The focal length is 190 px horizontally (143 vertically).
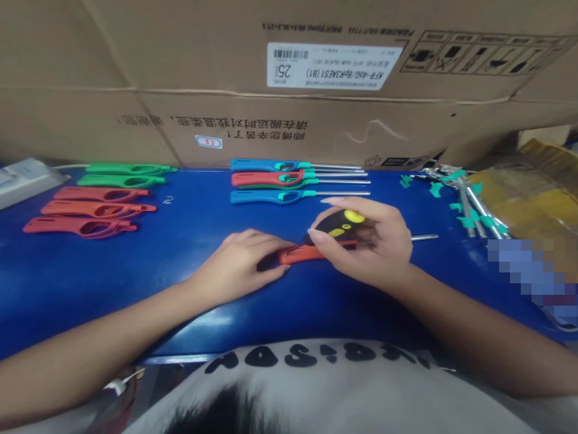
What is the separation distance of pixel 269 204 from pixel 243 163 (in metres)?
0.117

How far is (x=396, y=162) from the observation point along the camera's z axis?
0.419 m

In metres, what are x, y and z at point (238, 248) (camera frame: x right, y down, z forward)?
(-0.061, 0.051, 0.229)

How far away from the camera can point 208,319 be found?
237 mm

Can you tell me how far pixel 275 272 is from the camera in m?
0.255

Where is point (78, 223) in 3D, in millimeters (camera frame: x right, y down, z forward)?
(-330, 14, 278)

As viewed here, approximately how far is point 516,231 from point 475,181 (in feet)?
0.446

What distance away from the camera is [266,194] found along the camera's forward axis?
1.146ft

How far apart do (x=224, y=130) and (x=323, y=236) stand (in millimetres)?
281

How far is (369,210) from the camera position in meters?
0.144

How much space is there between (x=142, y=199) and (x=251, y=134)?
0.791 feet

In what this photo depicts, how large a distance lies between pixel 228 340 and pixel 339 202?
0.814 feet

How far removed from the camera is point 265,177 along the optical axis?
13.70 inches

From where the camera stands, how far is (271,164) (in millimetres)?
369

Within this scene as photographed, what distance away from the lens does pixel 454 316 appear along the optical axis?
220 millimetres

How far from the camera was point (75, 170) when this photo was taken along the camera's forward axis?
1.122 feet

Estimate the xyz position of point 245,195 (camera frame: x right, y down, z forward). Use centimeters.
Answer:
(-7.7, -5.0, 33.9)

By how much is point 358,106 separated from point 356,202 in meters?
0.238
